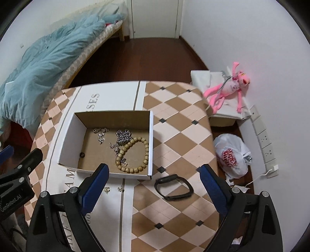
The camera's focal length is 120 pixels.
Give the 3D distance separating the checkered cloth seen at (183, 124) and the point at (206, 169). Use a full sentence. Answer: The distance from the checkered cloth seen at (183, 124) to the point at (206, 169) is 20.6 centimetres.
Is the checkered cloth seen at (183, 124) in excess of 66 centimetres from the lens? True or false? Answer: false
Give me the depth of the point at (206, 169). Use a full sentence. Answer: The depth of the point at (206, 169) is 9.6 centimetres.
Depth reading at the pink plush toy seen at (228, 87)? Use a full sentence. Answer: From the lens, the pink plush toy seen at (228, 87) is about 63.0 centimetres away.
